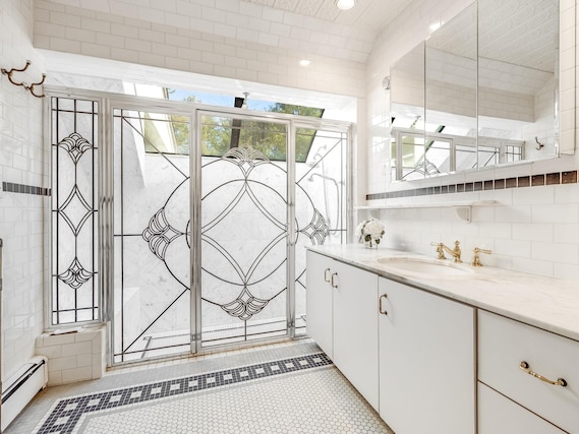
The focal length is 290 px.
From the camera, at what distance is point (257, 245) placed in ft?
8.38

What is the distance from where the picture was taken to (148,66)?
2144 millimetres

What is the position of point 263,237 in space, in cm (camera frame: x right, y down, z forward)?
(-23, 18, 257)

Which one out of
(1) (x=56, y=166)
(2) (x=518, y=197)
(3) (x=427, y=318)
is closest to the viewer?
(3) (x=427, y=318)

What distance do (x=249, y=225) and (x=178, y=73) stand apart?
1300 millimetres

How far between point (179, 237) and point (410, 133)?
1.92 metres

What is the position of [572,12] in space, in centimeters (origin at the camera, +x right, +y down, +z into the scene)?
(122, -88, 126)

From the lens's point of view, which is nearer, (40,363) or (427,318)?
(427,318)

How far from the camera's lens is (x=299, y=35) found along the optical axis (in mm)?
2415

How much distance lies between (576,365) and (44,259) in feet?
8.98

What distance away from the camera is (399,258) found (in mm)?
1909

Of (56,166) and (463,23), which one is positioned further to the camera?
(56,166)

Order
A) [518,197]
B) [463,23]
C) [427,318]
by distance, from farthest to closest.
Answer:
[463,23], [518,197], [427,318]

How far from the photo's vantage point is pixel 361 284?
1.66 m

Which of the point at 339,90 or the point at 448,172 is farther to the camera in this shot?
the point at 339,90

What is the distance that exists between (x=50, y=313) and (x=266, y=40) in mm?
2593

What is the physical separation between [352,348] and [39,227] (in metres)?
2.19

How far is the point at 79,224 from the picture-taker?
6.97ft

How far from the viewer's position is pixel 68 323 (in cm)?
211

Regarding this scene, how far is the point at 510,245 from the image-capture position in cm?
150

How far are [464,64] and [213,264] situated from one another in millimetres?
2219

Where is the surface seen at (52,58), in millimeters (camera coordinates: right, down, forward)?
(-1641, -1099, 2053)

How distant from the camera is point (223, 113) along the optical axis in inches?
94.8
